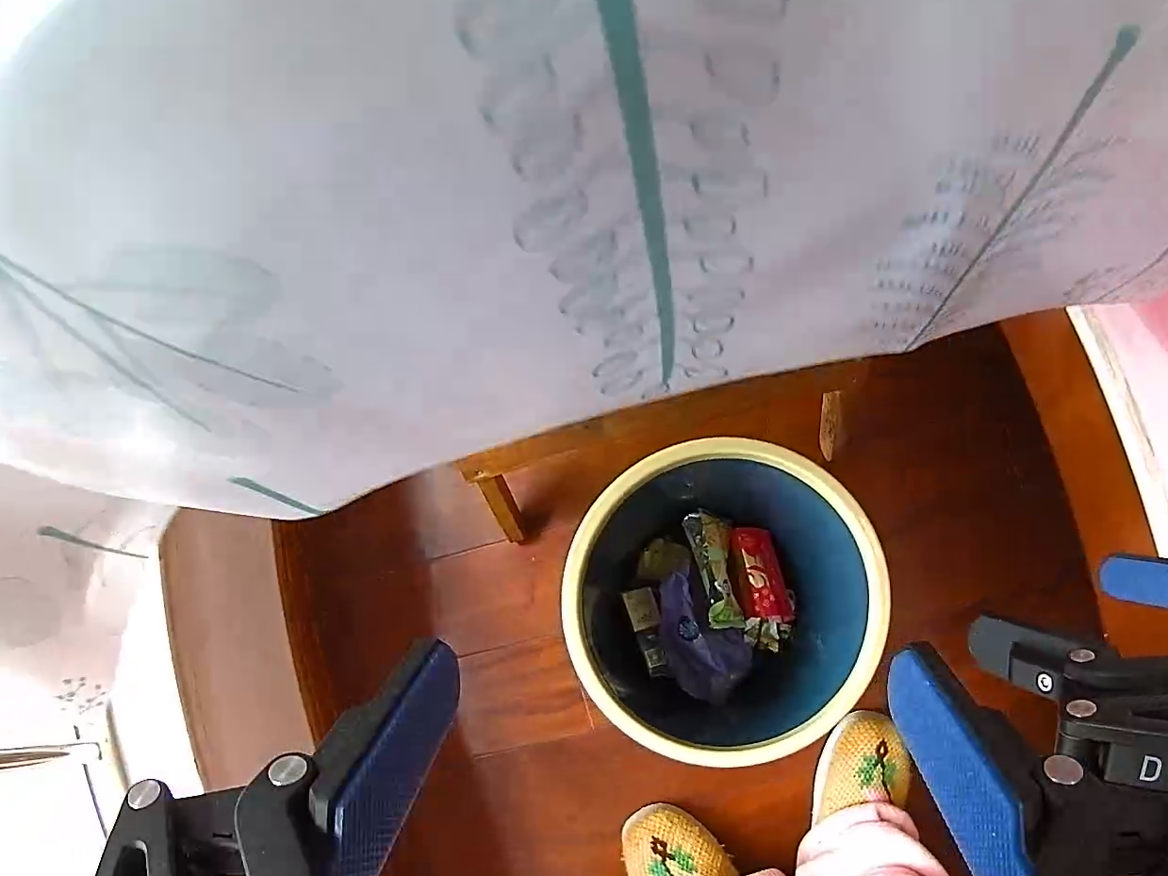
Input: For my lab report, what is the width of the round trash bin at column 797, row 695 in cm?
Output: About 23.3 cm, judging by the image.
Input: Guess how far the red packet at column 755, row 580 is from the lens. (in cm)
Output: Depth: 52.5 cm.
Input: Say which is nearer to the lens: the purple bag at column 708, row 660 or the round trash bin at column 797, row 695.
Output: The round trash bin is nearer.
